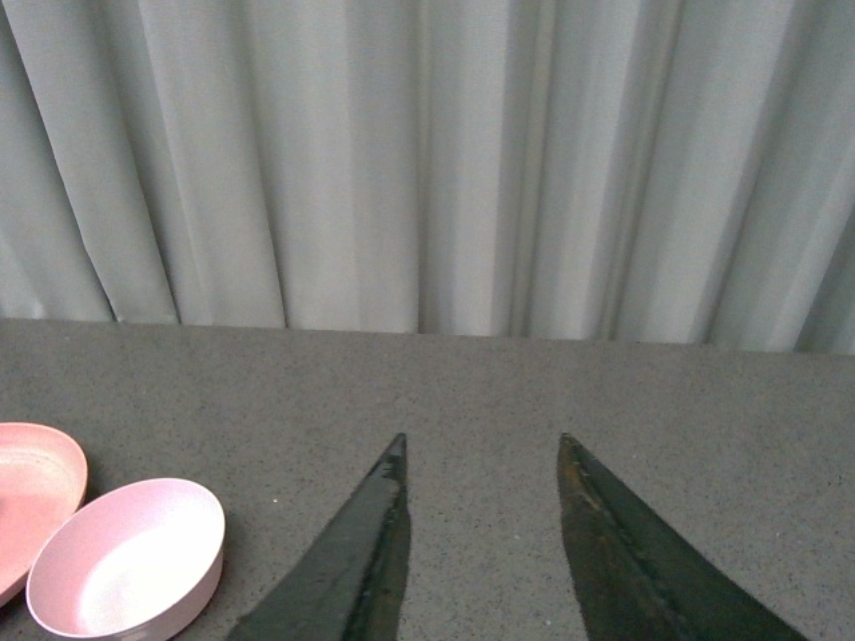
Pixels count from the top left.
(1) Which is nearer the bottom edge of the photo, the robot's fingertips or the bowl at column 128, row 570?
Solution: the bowl at column 128, row 570
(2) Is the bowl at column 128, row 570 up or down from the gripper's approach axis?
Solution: down
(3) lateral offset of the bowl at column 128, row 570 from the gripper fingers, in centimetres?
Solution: 22.9 cm left
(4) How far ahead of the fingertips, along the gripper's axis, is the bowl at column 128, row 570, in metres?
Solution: approximately 0.169 m
